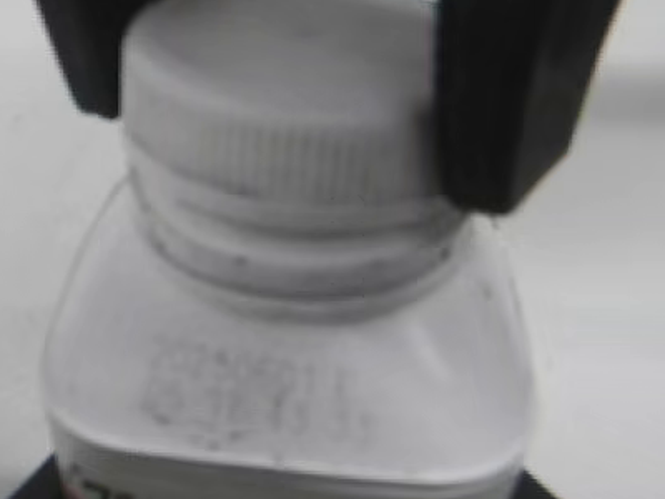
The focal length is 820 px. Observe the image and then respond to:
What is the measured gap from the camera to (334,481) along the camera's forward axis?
0.253 ft

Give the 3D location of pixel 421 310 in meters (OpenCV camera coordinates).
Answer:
(0.009, 0.006, 0.081)

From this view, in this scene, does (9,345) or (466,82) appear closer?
(466,82)

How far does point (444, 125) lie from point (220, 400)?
33 millimetres

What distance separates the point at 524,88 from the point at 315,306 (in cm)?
2.7

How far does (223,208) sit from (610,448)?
15.5 cm

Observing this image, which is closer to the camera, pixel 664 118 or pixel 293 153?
pixel 293 153

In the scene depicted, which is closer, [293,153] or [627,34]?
[293,153]

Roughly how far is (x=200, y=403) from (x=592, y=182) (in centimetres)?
24.1

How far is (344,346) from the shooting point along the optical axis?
0.257ft

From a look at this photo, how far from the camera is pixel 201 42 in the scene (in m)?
0.079

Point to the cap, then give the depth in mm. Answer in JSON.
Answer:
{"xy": [285, 92], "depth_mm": 73}

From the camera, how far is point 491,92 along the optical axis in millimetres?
70

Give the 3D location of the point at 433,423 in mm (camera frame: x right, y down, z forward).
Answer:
(9, 17, 79)

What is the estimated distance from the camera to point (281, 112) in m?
0.070

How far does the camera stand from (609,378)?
21.8cm

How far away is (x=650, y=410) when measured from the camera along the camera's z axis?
210mm

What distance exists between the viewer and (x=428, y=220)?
7.7cm
